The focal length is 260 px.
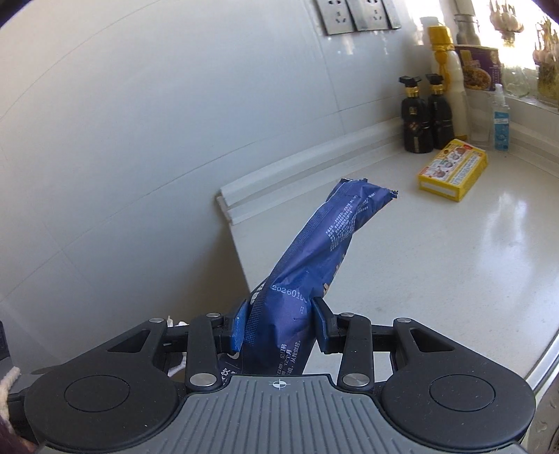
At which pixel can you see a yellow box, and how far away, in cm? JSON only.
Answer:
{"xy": [452, 169], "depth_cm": 32.0}

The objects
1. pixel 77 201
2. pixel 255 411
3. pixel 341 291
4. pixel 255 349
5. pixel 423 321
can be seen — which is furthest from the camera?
pixel 77 201

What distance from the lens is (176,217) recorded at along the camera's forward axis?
1.387 feet

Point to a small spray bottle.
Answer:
(501, 118)

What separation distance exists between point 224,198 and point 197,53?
243mm

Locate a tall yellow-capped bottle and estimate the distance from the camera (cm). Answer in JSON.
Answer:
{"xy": [445, 70], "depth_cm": 33.9}

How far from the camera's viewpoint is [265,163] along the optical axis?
425 millimetres

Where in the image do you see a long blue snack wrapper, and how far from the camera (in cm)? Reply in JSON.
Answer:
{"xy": [314, 244], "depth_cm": 11.5}

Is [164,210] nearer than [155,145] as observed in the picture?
No

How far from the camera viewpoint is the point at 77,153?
0.301m

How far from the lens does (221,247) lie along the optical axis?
48.2 cm

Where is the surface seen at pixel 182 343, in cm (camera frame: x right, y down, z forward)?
(-3.3, 3.3, 7.7)

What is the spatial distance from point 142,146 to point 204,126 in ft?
0.340

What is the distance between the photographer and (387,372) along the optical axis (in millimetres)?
183

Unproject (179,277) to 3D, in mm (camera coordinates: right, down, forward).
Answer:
(-205, 70, 484)

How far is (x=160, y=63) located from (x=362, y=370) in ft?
1.379

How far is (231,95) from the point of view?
0.347 m

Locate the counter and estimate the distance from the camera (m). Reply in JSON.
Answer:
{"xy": [436, 262], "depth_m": 0.247}

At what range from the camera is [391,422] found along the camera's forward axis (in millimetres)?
42

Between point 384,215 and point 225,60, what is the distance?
326 millimetres

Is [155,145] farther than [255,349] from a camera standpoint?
Yes

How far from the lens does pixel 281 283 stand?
111 millimetres
